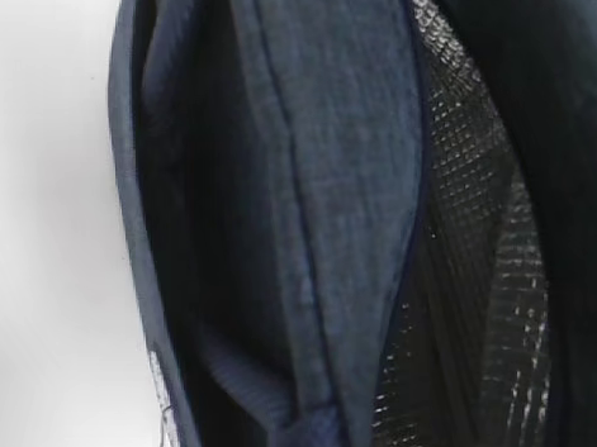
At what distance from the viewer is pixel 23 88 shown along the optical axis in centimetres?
32.2

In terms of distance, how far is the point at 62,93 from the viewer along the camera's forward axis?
32.4 cm

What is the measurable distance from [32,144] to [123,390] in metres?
0.133

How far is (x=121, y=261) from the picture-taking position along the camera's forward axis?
32.2 cm

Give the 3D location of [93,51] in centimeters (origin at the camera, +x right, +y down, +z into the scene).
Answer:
(-10.8, -9.0, 32.6)

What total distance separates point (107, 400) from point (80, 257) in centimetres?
7.2

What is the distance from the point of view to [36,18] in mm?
324

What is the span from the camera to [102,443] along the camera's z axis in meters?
0.317

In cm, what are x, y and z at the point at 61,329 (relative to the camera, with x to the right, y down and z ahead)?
(-11.8, 5.3, 31.9)

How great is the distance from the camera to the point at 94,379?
0.319 m

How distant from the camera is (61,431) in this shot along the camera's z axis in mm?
316

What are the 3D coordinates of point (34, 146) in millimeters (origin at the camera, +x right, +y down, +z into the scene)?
(-135, -40, 322)

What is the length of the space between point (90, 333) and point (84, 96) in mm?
121

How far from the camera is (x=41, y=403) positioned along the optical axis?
0.316 meters

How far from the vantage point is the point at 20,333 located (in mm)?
317
